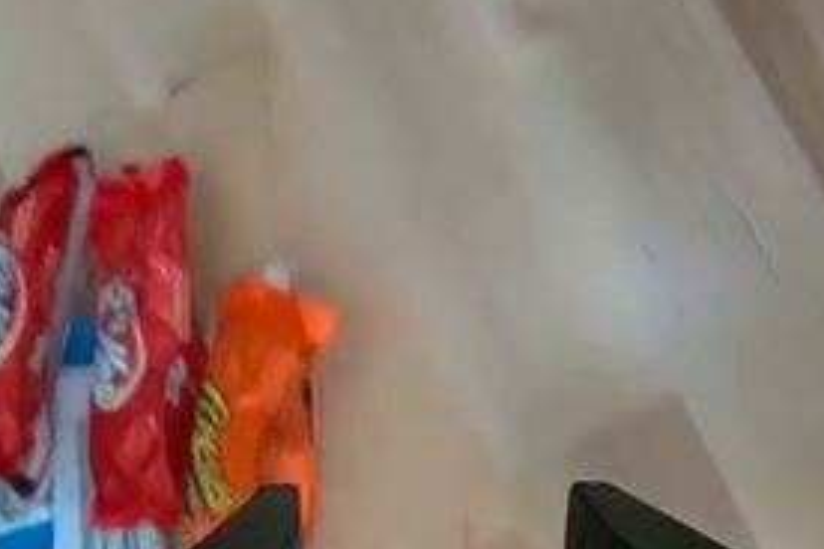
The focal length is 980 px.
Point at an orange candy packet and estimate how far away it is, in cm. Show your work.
Position in the image: (258, 449)
Endpoints: (202, 400), (312, 412)
Span in pixels = √((312 − 202)² + (412 − 400)²) = 111 px
Physical span ≈ 2.5 cm
Depth = focal length × physical span ÷ span in pixels = 980 × 2.5 ÷ 111 = 22.1 cm
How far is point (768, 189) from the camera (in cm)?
19.7
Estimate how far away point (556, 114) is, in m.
0.213
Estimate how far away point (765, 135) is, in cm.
19.7
